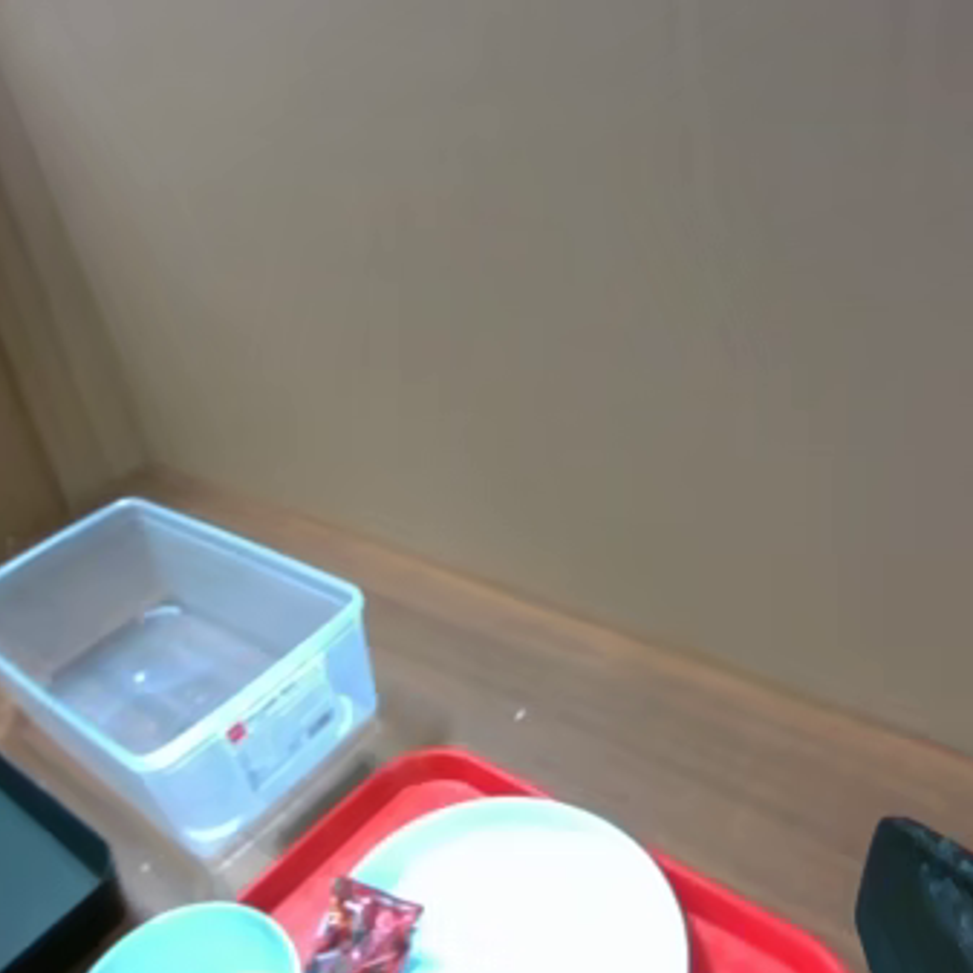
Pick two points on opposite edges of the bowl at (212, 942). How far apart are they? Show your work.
Physical size ≈ 10.8 cm
Edge pixels: (90, 970), (301, 970)
Size in the image = 301 − 90 = 211 px
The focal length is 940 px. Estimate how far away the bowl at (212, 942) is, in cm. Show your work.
Distance = focal length × physical size / size in the image = 940 × 10.8 / 211 = 48.1 cm
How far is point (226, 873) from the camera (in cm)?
56.6
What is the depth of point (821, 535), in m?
0.524
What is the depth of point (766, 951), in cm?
44.9
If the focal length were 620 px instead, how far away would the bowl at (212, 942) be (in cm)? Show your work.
Distance = focal length × physical size / size in the image = 620 × 10.8 / 211 = 31.7 cm
